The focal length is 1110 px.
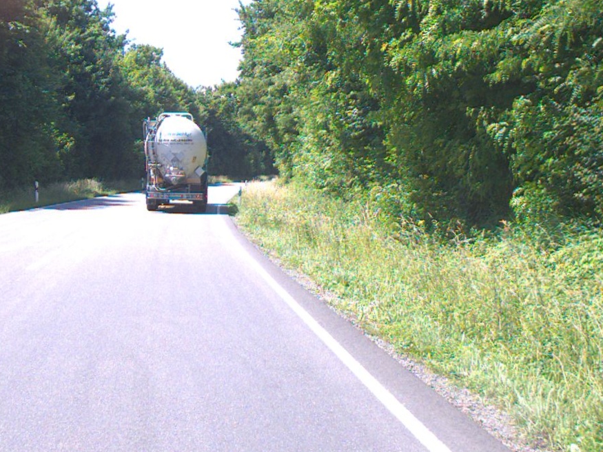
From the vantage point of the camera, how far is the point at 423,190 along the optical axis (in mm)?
25300

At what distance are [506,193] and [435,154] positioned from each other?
137 inches

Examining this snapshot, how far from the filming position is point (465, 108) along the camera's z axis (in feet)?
68.0

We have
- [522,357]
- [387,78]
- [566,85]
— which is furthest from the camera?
[387,78]

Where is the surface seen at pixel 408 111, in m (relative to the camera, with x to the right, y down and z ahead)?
(2.30, -2.36, 24.35)

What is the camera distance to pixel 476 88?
2040 cm

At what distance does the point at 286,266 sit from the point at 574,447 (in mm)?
12743

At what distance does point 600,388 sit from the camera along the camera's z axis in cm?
845

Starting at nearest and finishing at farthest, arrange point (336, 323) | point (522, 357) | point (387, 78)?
point (522, 357), point (336, 323), point (387, 78)

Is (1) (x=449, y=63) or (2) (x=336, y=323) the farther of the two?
(1) (x=449, y=63)

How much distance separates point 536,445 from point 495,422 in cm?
64

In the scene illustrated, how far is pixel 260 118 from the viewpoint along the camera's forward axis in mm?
76606

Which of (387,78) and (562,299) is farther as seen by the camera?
(387,78)

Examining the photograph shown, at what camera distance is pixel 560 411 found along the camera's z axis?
7.68m

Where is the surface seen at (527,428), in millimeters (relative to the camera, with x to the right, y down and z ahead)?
(1464, 1258, 7512)

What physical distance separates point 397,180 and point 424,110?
20.7 feet

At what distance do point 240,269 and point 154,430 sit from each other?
11.9 meters

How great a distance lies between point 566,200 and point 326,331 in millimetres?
7568

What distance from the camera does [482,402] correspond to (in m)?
8.27

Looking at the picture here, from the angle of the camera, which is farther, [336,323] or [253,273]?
[253,273]

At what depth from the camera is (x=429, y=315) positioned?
11801 mm

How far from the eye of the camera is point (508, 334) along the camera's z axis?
10.6 metres

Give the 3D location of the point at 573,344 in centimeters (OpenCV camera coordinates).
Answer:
(226, 94, 963)
